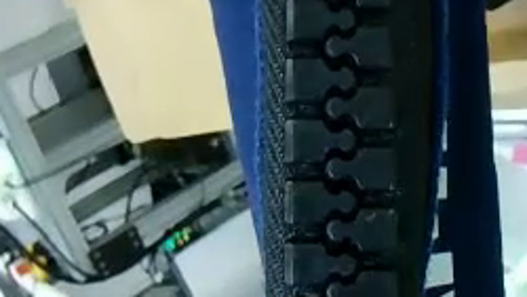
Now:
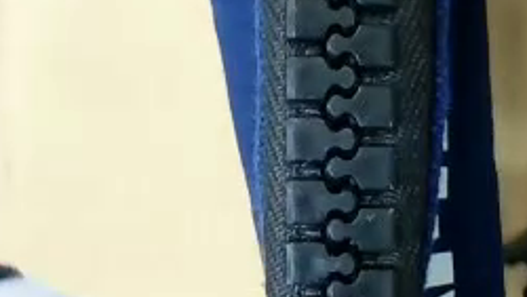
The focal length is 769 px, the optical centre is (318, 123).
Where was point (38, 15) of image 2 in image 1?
out of view
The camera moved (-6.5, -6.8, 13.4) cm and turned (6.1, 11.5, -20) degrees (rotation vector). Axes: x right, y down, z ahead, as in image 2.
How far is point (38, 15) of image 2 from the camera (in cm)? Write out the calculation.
Match in image 1: out of view, so can't triangulate
Depth by eye ≈ 32.7 cm
